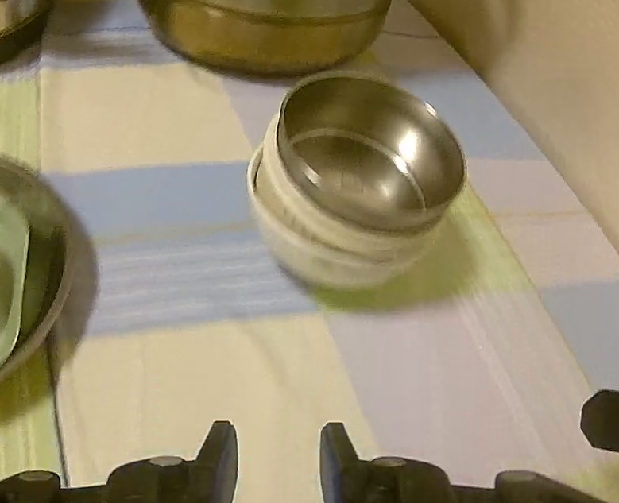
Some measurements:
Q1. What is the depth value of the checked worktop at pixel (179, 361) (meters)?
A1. 0.336 meters

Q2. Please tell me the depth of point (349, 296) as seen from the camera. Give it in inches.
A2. 15.5 inches

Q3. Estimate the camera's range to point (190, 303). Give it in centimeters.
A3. 36.4 centimeters

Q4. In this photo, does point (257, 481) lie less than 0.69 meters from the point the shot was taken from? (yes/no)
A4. Yes

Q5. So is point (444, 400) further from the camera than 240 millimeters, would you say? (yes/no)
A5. Yes

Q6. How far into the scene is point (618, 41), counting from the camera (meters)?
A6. 0.465 meters

